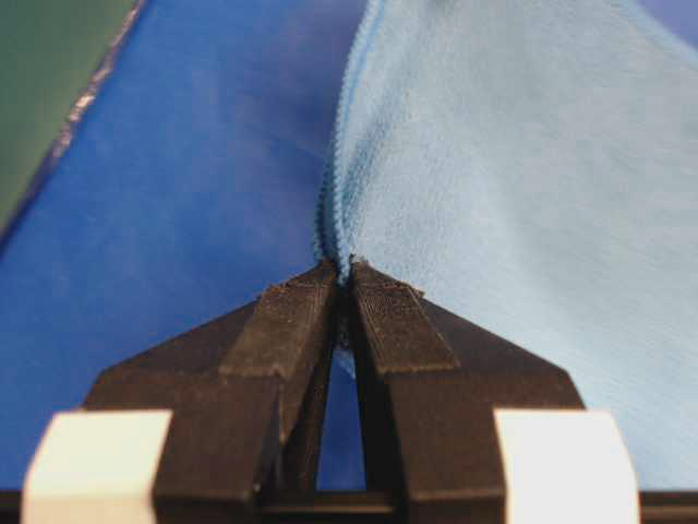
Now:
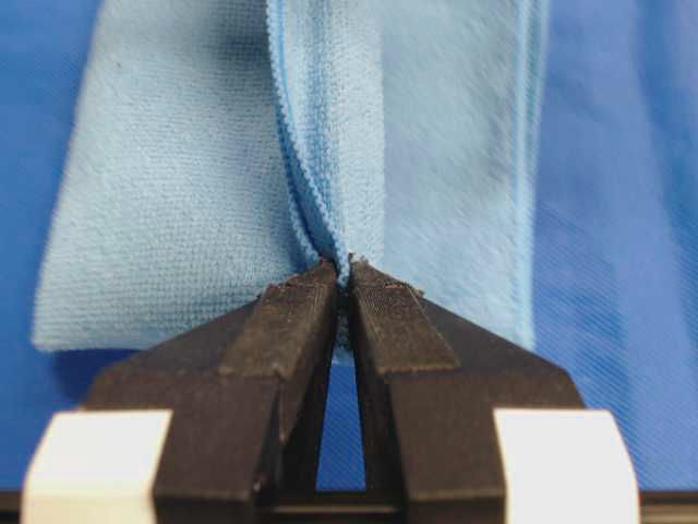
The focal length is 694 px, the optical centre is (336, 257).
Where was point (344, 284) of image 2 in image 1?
moved
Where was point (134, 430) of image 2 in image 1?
on the gripper
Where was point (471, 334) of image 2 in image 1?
on the gripper
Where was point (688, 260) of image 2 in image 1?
out of view
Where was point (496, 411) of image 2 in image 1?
on the gripper
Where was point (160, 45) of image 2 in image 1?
out of view
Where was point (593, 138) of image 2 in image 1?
out of view
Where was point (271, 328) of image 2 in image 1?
on the gripper
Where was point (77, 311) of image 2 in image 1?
out of view
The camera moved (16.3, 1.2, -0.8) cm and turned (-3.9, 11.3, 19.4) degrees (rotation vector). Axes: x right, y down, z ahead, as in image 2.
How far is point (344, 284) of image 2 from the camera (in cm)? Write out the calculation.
In image 1: it moved, so can't triangulate
Depth by eye ≈ 14.9 cm
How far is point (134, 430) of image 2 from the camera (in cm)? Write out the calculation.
In image 1: it moves with the camera, so can't triangulate
Depth by eye ≈ 7.5 cm
